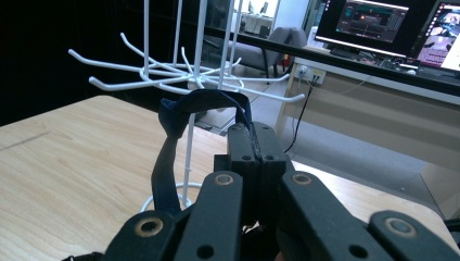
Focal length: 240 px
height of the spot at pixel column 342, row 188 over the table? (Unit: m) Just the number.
0.000

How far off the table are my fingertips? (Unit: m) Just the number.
0.214

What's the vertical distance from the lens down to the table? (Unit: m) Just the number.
0.271

